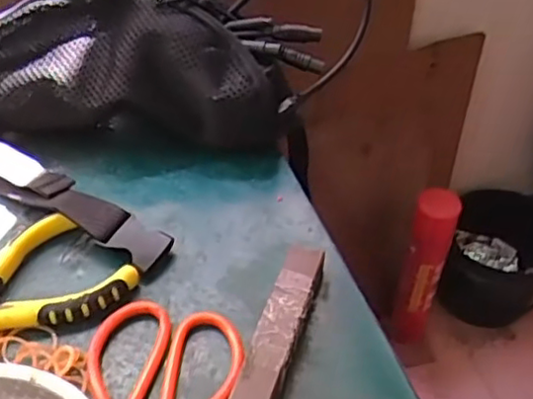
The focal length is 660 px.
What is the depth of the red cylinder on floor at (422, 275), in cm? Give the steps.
Edge pixels: (444, 188), (405, 344)
Real size ≈ 27.0 cm
Apparent size = √((444 - 405)² + (344 - 188)²) = 161 px
Distance from the camera = focal length × real size / apparent size = 660 × 27.0 / 161 = 110.7 cm
